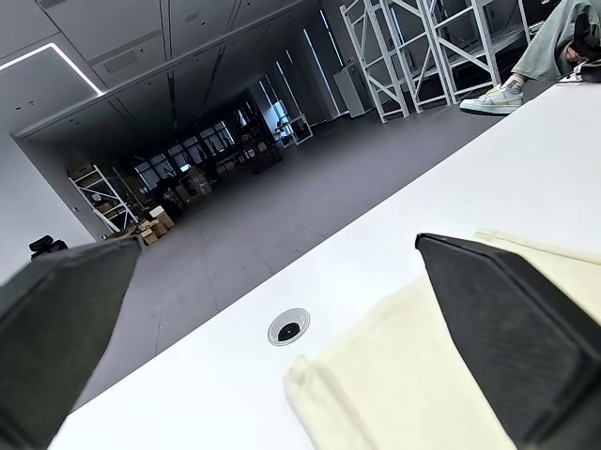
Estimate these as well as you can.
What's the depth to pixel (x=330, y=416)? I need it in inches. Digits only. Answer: 10.1
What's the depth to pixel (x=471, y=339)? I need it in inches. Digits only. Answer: 2.8
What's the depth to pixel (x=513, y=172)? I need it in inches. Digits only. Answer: 19.3
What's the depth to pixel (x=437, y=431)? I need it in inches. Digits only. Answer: 8.1
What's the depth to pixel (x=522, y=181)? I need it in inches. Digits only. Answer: 17.7
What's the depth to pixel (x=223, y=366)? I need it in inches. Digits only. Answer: 15.8
